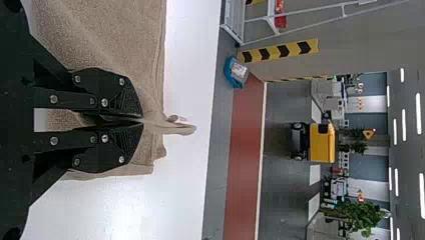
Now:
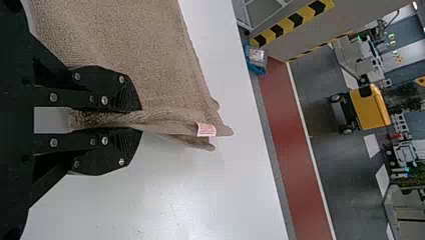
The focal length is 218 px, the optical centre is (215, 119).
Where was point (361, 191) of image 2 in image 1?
[292, 212]
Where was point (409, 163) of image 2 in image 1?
[339, 197]
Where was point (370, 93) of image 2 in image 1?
[326, 131]
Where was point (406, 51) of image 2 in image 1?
[368, 101]
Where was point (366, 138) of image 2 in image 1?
[312, 167]
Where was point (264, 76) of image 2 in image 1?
[239, 90]
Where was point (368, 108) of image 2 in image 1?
[320, 144]
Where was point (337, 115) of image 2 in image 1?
[294, 141]
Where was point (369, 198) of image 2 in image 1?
[297, 219]
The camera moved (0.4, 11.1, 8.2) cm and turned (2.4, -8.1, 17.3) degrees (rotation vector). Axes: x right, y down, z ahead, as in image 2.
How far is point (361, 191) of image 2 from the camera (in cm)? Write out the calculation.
Same point in image 1: (292, 212)
Lens distortion: small
Without the rotation = (292, 212) rotated by (-2.4, 8.1, -17.3) degrees = (359, 195)
Parallax in y = 195 - 191 = 4 px, too small to triangulate
Depth ~ 383.0 cm
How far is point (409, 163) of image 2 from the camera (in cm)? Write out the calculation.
Same point in image 1: (339, 197)
Lens distortion: small
Without the rotation = (339, 197) rotated by (-2.4, 8.1, -17.3) degrees = (408, 166)
Parallax in y = 166 - 163 = 3 px, too small to triangulate
Depth ~ 704.5 cm
